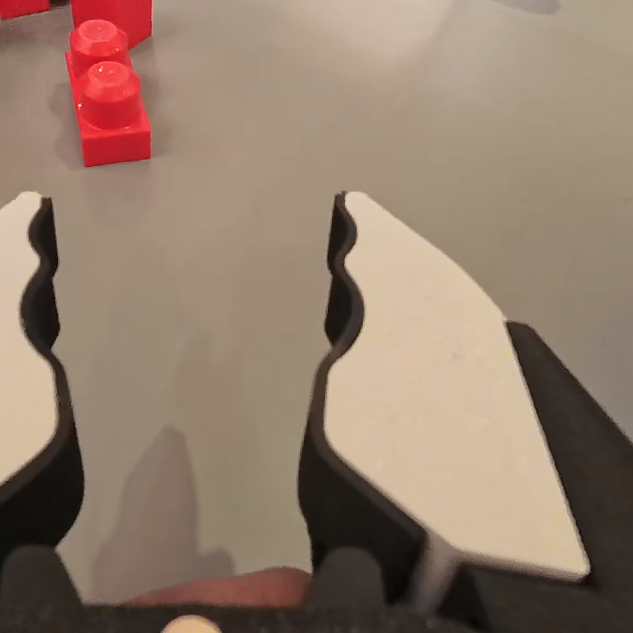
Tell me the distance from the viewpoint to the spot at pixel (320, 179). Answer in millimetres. The estimated depth of the spot at pixel (320, 179) from the camera is 285 millimetres.
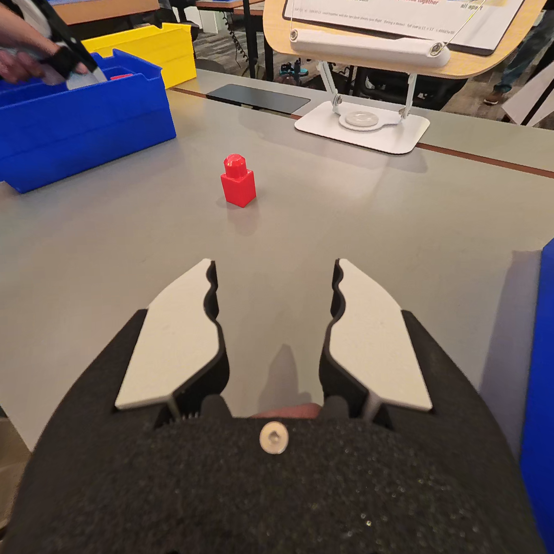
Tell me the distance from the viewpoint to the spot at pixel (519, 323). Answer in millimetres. The estimated depth of the spot at pixel (519, 323) from the camera is 208 millimetres.
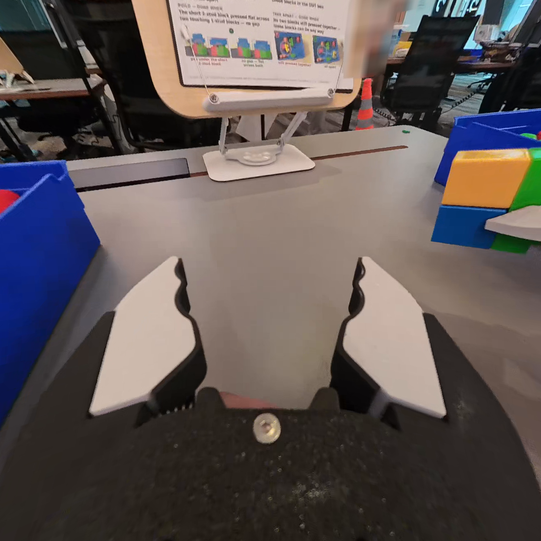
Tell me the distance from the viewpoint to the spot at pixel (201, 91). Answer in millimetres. The estimated depth of the spot at pixel (201, 91) from the camera is 333 millimetres.
